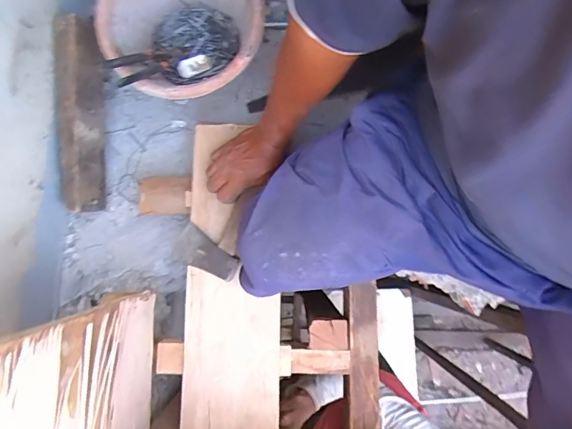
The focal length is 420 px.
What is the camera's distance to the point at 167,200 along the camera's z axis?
2.314 ft

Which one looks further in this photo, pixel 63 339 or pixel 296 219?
pixel 296 219

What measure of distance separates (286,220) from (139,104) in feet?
1.40

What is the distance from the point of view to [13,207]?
0.60 metres

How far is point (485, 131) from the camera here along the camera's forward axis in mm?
291

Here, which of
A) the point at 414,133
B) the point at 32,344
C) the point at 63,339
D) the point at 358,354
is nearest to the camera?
the point at 32,344

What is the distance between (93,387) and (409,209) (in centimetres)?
39.4

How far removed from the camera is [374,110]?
46.6 cm

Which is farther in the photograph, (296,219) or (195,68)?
(195,68)

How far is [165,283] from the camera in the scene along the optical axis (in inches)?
30.85

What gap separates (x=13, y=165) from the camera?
595 millimetres

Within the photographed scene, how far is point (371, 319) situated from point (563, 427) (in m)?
0.29

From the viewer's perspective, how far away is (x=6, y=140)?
57.5cm

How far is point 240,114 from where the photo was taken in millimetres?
771

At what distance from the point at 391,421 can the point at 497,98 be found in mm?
980

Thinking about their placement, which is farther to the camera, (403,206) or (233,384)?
(233,384)

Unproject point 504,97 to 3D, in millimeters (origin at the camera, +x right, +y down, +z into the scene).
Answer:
(135, -73, 257)

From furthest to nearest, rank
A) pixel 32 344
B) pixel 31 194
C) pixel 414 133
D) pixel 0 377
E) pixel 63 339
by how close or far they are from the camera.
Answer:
pixel 31 194, pixel 414 133, pixel 63 339, pixel 32 344, pixel 0 377

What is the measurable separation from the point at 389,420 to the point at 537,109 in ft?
3.24

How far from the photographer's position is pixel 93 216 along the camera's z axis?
0.75 meters

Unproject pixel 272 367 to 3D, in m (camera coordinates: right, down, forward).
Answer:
(-0.022, 0.238, 0.678)

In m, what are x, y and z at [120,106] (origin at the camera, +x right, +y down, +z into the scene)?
(-0.310, -0.204, 0.770)

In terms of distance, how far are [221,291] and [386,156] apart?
0.34 meters
